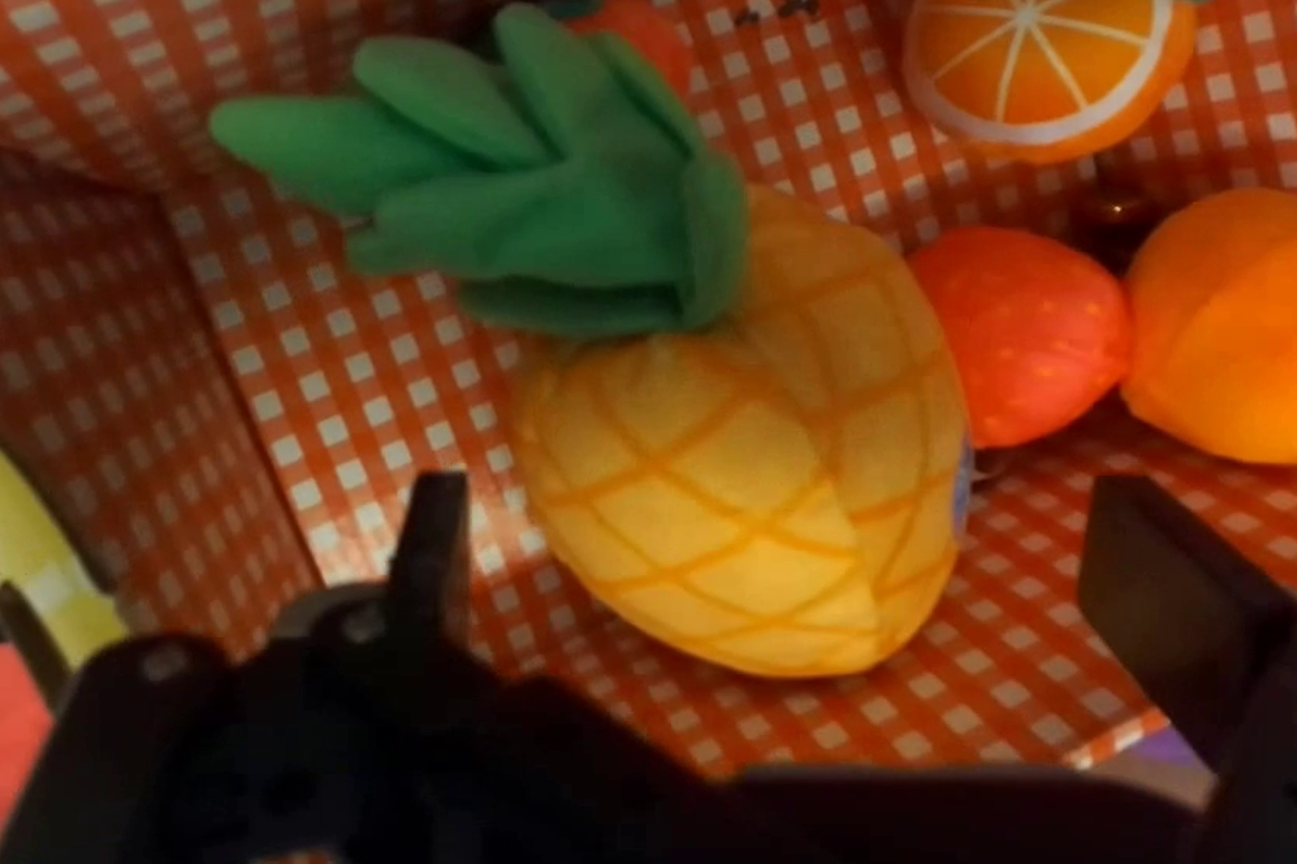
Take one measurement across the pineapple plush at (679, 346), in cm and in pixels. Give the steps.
True size ≈ 13.1 cm
Edges: (432, 42), (912, 634)
Size in the image = sqrt((912 - 432)^2 + (634 - 42)^2) = 762 px
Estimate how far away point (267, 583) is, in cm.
23.1
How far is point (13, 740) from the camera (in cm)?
25.3
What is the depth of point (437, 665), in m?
0.109
